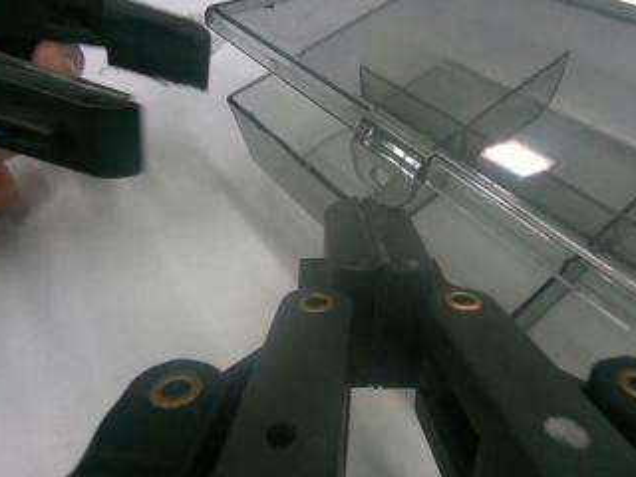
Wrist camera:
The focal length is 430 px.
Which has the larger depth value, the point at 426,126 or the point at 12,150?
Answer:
the point at 426,126
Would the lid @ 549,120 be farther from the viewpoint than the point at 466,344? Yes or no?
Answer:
yes
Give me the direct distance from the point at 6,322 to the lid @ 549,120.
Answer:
about 24.0cm
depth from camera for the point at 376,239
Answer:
about 8.9cm
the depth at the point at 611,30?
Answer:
about 14.9cm
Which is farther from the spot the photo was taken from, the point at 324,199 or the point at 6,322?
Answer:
the point at 6,322
